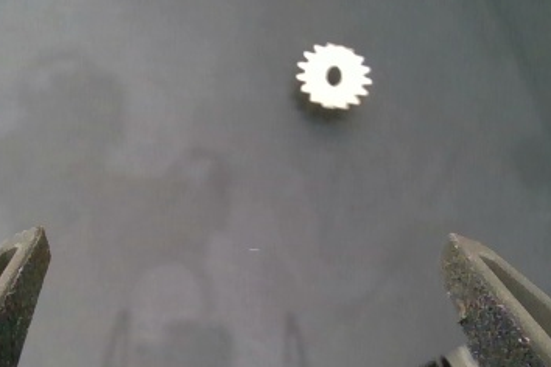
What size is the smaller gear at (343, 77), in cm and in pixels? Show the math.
Actual span ≈ 4.5 cm
Opposite edges: (301, 72), (371, 81)
Apparent span = √((371 - 301)² + (81 - 72)²) = 71 px
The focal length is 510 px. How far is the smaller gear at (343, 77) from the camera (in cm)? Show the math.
Distance = focal length · actual span / apparent span = 510 · 4.5 / 71 = 32.3 cm
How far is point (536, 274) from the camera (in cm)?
34.3
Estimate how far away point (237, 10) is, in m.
0.348
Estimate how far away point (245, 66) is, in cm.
34.4
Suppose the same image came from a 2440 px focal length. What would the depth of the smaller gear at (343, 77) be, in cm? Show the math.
Distance = focal length · actual span / apparent span = 2440 · 4.5 / 71 = 154.6 cm
